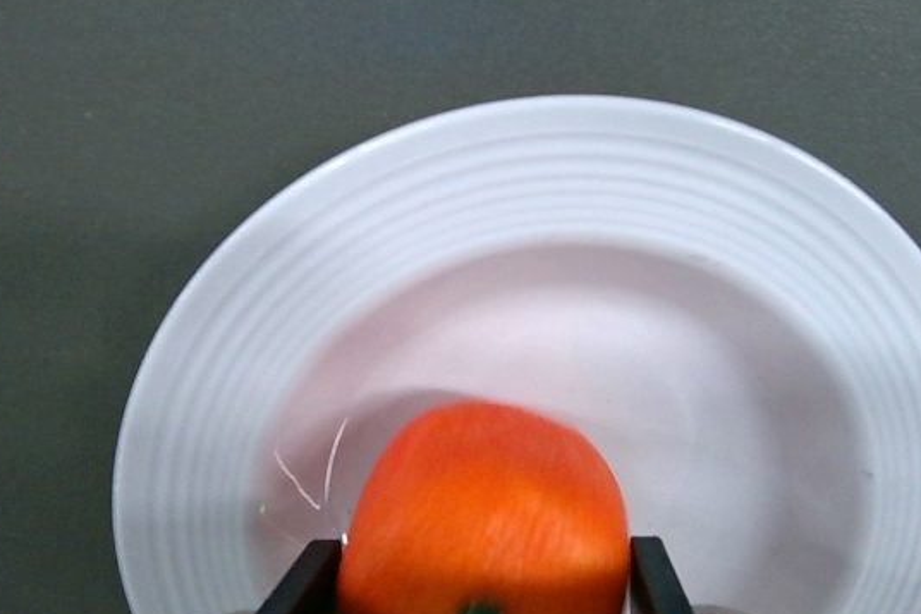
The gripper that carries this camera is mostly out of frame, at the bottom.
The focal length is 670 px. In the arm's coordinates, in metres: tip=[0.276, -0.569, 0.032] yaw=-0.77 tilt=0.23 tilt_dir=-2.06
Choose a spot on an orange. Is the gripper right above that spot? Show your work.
Orange: pixel (481, 577)
Where the gripper would land: (487, 594)
Gap right in the image: about 0.000 m
Gap up in the image: about 0.026 m
Image right, in the arm's axes = (cos(yaw), sin(yaw)) = (cos(-0.77), sin(-0.77)) = (0.718, -0.696)
Image up, in the arm's axes = (-sin(yaw), cos(yaw)) = (0.696, 0.718)
Move = gap right * image right + gap up * image up = 0.000 * (0.718, -0.696) + 0.026 * (0.696, 0.718) = (0.018, 0.019) m
Target = tip + move = (0.276, -0.569) + (0.018, 0.019) = (0.294, -0.550) m
Distance to move = sqrt(0.018^2 + 0.019^2) = 0.026 m
Lined up (within 0.02 m)? 0.026 >= 0.02, so no
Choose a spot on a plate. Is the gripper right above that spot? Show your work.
Plate: pixel (834, 282)
Where the gripper would land: (487, 594)
Gap right in the image: about 0.083 m
Gap up in the image: about 0.074 m
Image right, in the arm's axes = (cos(yaw), sin(yaw)) = (cos(-0.77), sin(-0.77)) = (0.718, -0.696)
Image up, in the arm's axes = (-sin(yaw), cos(yaw)) = (0.696, 0.718)
Move = gap right * image right + gap up * image up = 0.083 * (0.718, -0.696) + 0.074 * (0.696, 0.718) = (0.111, -0.005) m
Target = tip + move = (0.276, -0.569) + (0.111, -0.005) = (0.387, -0.574) m
Distance to move = sqrt(0.111^2 + (-0.005)^2) = 0.111 m
Lined up (within 0.02 m)? 0.111 >= 0.02, so no
